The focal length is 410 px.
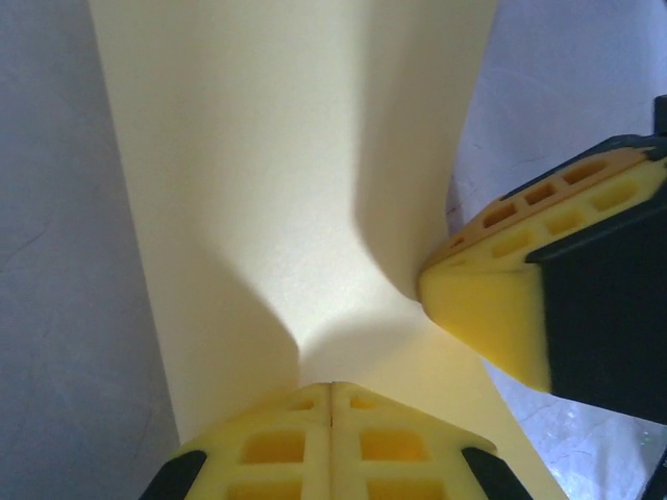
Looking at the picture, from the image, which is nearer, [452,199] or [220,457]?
[220,457]

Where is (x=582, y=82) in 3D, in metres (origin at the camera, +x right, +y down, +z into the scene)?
(0.110, -0.073, 0.175)

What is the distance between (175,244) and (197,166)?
0.050ft

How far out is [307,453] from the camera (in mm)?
63

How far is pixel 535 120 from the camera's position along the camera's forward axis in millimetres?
153

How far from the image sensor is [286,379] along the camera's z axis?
3.75 inches

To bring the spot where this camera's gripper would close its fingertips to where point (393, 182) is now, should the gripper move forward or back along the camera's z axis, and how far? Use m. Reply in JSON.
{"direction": "forward", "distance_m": 0.017}

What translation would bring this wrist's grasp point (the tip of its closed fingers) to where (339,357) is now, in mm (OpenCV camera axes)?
(2, -8, 12)

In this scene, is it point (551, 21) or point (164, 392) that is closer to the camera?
point (164, 392)

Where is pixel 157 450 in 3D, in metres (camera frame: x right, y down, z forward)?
(-0.033, 0.039, 0.078)

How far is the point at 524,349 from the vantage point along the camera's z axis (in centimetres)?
9.4

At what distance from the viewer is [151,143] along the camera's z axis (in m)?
0.072

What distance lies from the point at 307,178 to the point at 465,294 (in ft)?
0.161

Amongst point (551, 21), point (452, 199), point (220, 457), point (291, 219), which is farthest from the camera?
point (551, 21)

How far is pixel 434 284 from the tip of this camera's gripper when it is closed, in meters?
0.044

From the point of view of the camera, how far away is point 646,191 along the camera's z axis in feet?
0.277

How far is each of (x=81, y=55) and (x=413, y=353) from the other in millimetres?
107

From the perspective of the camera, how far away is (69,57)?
0.208 feet

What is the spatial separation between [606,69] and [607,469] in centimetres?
23.2

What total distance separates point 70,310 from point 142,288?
0.012 m

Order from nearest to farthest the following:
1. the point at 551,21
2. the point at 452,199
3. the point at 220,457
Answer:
the point at 220,457 < the point at 452,199 < the point at 551,21

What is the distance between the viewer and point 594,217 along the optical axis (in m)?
0.088

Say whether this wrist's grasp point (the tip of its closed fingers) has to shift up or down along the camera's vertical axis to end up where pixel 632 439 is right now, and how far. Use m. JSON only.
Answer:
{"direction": "down", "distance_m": 0.093}

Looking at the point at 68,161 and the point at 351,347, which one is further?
the point at 351,347

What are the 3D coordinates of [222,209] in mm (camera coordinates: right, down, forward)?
(-21, -8, 82)

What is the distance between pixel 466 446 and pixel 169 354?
0.181 feet

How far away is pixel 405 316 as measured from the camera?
11.9 cm
